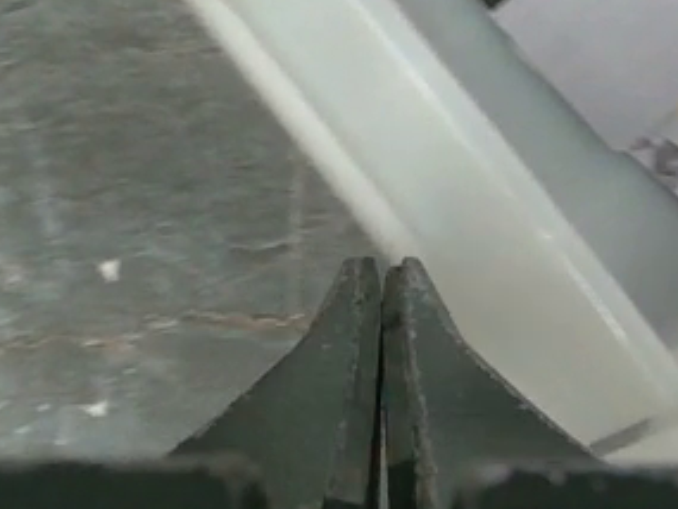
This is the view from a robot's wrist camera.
1. In this picture, how far from the camera is the surface at <353, 417>?
[1] 60 millimeters [2] 91 millimeters
2
2. Pick the nearer of the surface at <103, 310> and the surface at <567, 350>.
[1] the surface at <567, 350> [2] the surface at <103, 310>
1
3. Camera distance of the surface at <29, 208>?
[1] 840 millimeters [2] 184 millimeters [3] 393 millimeters [4] 1796 millimeters
2
4. Please report the distance between the lens and the surface at <89, 267>.
[1] 184 millimeters [2] 294 millimeters
1
5. Range to the surface at <636, 367>?
[1] 100 millimeters [2] 147 millimeters
2
6. Based on this photo, what's the distance between the surface at <210, 127> and the surface at <636, 367>?
[1] 53 millimeters [2] 140 millimeters [3] 86 millimeters [4] 228 millimeters
3
